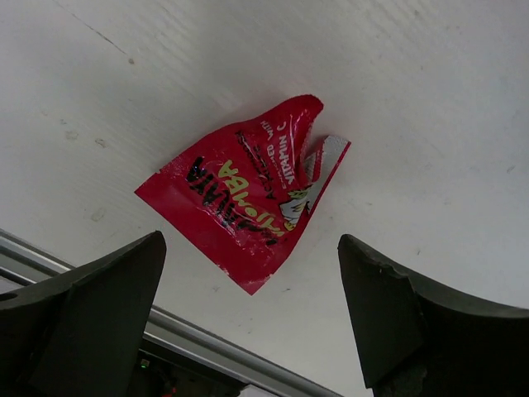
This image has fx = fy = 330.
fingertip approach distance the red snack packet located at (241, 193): 2.5 cm
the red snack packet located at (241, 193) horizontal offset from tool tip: left by 0.5 cm
